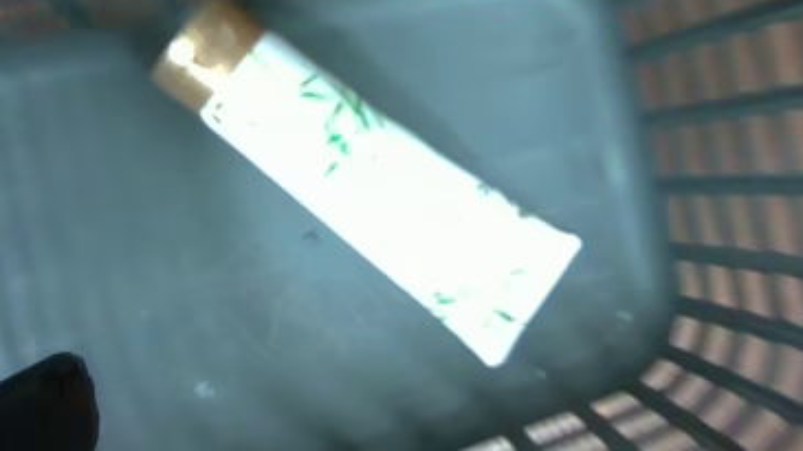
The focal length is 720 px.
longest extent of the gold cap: 4.5 centimeters
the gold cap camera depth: 29.5 centimeters
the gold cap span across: 2.6 centimeters
